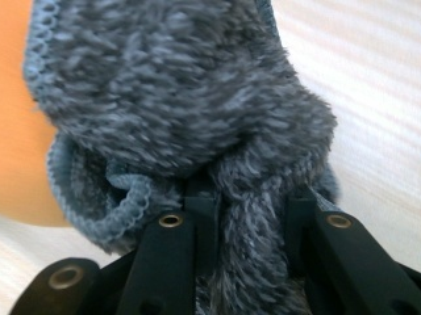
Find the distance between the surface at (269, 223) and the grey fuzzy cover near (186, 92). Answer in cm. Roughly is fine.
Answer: Approximately 4 centimetres.
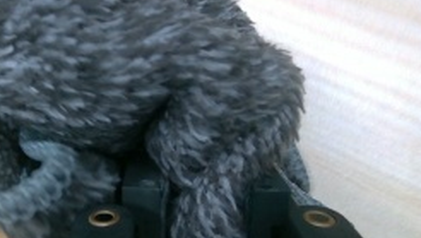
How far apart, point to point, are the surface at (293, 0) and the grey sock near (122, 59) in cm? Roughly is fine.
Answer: 13 centimetres or so.
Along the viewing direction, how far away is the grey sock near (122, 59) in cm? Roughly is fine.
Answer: Looks like 7 centimetres.
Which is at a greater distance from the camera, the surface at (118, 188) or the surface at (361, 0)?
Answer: The surface at (361, 0) is further away.
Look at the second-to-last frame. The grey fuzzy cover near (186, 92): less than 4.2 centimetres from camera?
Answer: No.
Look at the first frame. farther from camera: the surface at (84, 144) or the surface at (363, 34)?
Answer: The surface at (363, 34) is more distant.
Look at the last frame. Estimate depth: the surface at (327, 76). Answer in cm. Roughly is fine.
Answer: That's 17 centimetres.
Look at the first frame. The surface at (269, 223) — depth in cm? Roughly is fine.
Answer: It's roughly 8 centimetres from the lens.
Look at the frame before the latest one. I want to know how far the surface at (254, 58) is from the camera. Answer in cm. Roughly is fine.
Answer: Close to 8 centimetres.
